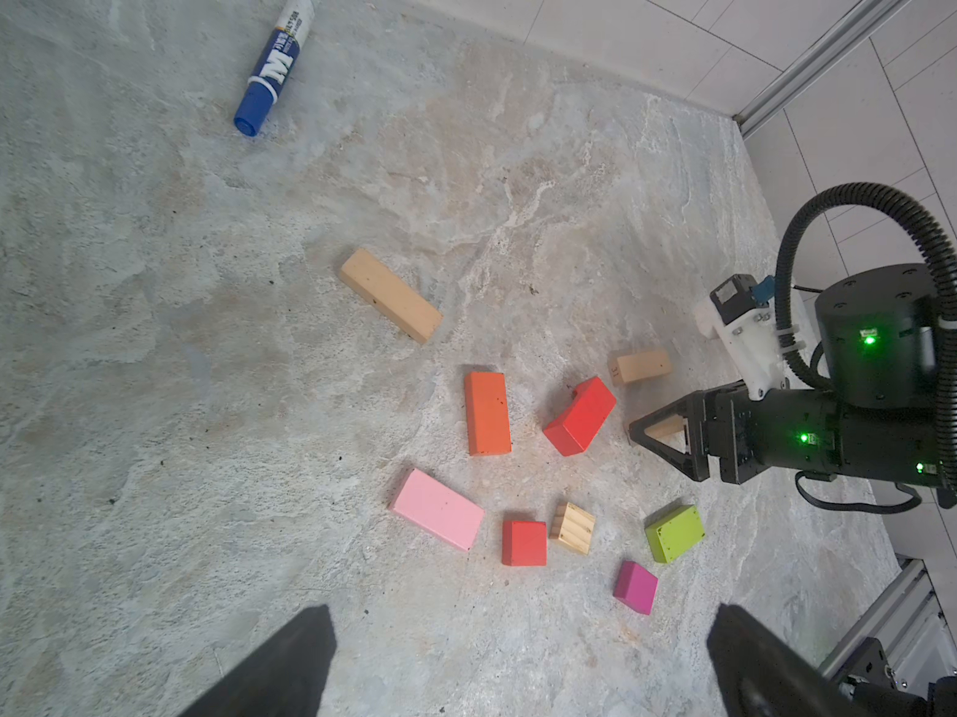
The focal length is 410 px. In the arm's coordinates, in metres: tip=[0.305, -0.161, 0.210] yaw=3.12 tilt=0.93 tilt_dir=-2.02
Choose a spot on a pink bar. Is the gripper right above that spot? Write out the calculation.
Pink bar: pixel (426, 504)
Going straight down, the gripper lands at: (361, 582)
Offset right in the picture ≈ 0.033 m
Offset up in the picture ≈ 0.045 m
Picture right, in the arm's axes = (cos(yaw), sin(yaw)) = (cos(3.12), sin(3.12)) = (-1.000, 0.022)
Picture up, in the arm's axes = (-sin(yaw), cos(yaw)) = (-0.022, -1.000)
Move = offset right × picture right + offset up × picture up = 0.033 × (-1.000, 0.022) + 0.045 × (-0.022, -1.000) = (-0.034, -0.044) m
New position = tip + move = (0.305, -0.161) + (-0.034, -0.044) = (0.271, -0.205) m
Distance to move = √((-0.034)² + (-0.044)²) = 0.056 m
Lined up (within 0.02 m)? 0.056 ≥ 0.02, so no
